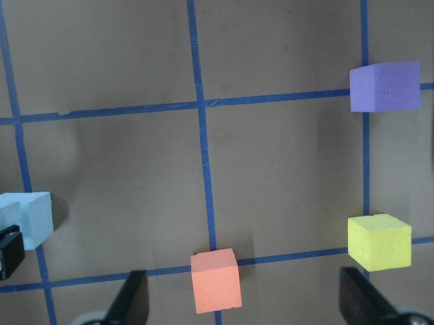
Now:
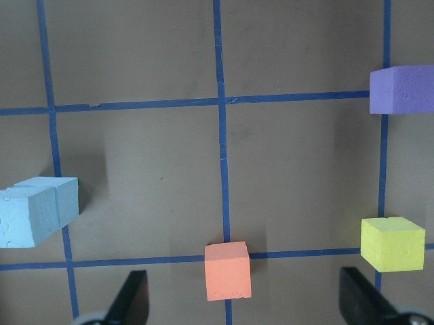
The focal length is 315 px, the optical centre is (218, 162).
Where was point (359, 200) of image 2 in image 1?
[344, 199]
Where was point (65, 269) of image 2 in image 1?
[42, 290]
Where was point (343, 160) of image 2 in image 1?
[327, 160]
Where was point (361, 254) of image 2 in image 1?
[349, 254]
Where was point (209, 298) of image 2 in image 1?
[198, 311]
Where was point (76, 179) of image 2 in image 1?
[48, 193]
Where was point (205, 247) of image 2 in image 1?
[191, 257]
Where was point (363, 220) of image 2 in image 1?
[349, 219]
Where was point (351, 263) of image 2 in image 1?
[340, 263]
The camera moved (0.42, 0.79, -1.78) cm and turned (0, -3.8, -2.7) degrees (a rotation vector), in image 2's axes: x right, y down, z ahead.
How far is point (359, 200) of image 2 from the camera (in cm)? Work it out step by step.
In image 1: (344, 199)
Lens distortion: small
With the camera's turn undone = (344, 199) rotated by (0, 3.8, 2.7) degrees = (367, 207)
Disparity in x = 367 − 359 = 8 px, too small to triangulate
Depth by eye ≈ 47.4 cm
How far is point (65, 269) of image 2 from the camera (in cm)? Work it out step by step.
In image 1: (42, 290)
Lens distortion: small
With the camera's turn undone = (42, 290) rotated by (0, 3.8, 2.7) degrees = (63, 278)
Disparity in y = 278 − 269 = 9 px, too small to triangulate
Depth by eye ≈ 48.8 cm
